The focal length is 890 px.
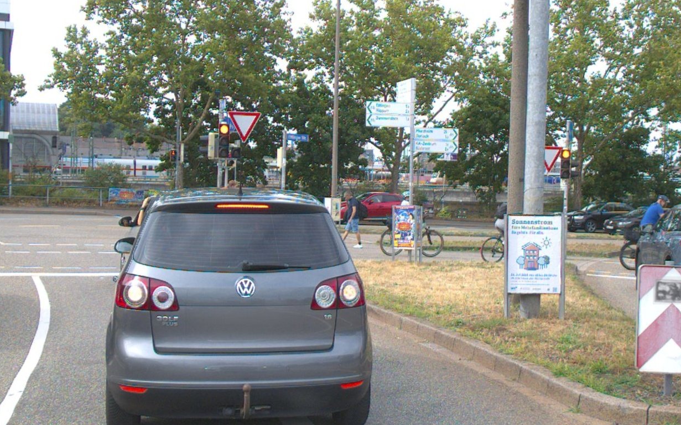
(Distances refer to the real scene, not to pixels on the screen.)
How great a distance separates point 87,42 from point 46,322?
114ft

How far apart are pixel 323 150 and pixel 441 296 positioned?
115 ft

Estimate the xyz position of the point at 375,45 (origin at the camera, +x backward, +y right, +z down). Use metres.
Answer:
(-44.69, 1.73, -8.00)

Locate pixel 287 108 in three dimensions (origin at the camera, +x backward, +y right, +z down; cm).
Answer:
(-4624, -275, -517)

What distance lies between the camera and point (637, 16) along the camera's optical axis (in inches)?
2013

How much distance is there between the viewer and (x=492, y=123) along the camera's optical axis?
162ft

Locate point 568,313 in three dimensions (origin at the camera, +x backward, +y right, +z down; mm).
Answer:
(-10325, 2610, 1096)

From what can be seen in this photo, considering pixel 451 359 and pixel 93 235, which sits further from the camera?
pixel 93 235

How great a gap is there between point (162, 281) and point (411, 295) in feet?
24.0

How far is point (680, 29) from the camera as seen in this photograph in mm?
50052

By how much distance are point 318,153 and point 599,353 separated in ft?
128

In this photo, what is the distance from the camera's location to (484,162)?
50.0 metres

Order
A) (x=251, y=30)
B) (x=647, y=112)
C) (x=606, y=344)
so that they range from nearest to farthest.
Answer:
(x=606, y=344)
(x=251, y=30)
(x=647, y=112)

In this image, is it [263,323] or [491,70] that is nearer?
[263,323]

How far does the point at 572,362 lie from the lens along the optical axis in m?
7.50

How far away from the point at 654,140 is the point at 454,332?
1947 inches

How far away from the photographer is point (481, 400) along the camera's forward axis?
22.2 feet

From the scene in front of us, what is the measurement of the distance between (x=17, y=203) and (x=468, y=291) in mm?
32860

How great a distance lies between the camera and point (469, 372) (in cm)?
797

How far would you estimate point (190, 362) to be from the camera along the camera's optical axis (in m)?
5.24

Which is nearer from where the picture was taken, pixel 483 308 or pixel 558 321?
pixel 558 321

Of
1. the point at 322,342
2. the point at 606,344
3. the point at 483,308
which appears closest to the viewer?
the point at 322,342

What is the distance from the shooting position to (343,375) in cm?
554
